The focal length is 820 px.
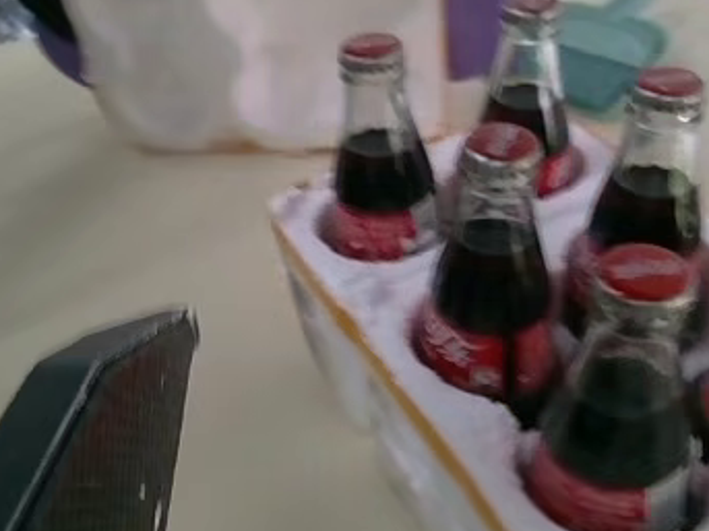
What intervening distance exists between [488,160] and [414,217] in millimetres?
95

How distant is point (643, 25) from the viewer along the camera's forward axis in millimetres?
738

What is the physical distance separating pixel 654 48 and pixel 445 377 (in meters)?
0.509

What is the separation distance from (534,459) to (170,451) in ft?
0.660

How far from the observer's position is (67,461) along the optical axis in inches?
2.54

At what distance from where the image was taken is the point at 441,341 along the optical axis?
31.0 centimetres

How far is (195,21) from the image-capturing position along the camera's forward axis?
535mm

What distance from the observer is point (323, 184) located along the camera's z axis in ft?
1.341

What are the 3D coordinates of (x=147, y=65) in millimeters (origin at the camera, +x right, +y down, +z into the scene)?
(-139, -135, 552)

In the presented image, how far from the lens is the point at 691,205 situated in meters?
0.324

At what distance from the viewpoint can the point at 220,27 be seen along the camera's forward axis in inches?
21.18

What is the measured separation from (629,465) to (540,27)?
0.207 meters

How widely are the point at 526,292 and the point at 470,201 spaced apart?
1.57 inches

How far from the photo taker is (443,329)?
308mm

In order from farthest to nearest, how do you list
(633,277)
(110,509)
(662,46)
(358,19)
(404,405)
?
(662,46) > (358,19) > (404,405) > (633,277) > (110,509)

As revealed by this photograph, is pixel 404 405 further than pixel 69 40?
No

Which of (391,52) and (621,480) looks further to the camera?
(391,52)

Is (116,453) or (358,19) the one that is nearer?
(116,453)

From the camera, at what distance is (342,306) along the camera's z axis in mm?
340

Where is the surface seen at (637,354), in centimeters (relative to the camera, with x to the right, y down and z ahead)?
(8.1, 2.5, 23.0)

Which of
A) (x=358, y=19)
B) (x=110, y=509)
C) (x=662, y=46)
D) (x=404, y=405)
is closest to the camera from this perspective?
(x=110, y=509)

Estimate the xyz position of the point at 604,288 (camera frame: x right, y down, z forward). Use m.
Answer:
(0.070, 0.006, 0.226)
